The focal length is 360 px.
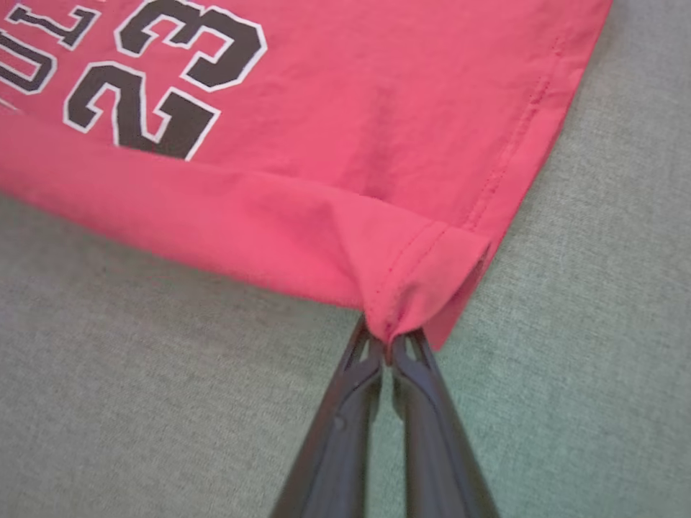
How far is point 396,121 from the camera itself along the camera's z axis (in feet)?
0.523

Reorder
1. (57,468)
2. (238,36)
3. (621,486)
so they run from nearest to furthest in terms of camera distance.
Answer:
1. (621,486)
2. (57,468)
3. (238,36)

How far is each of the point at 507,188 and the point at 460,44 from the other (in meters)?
0.077

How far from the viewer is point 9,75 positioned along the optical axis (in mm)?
199

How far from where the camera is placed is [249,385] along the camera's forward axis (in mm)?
145

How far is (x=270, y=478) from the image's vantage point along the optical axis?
136mm

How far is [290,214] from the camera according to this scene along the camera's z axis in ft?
0.405

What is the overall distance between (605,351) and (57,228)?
24.6cm

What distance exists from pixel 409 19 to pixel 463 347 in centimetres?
15.7

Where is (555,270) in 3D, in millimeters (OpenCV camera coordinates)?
(86, 4, 138)

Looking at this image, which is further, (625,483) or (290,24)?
(290,24)

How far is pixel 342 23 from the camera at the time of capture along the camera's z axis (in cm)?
17.9

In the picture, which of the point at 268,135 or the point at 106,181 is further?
the point at 268,135

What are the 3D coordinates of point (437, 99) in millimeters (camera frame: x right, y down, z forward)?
(42, -71, 160)

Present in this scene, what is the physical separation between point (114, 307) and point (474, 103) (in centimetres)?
18.2

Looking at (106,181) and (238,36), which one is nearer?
(106,181)

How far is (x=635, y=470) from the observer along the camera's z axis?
0.116 meters

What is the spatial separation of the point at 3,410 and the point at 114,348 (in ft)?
0.206

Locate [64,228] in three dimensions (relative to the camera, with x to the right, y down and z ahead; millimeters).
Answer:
(-129, -14, 174)

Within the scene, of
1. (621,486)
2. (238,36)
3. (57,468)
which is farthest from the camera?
(238,36)

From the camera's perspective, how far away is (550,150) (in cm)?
14.9

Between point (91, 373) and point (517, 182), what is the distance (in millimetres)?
199

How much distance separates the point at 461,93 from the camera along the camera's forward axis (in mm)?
160
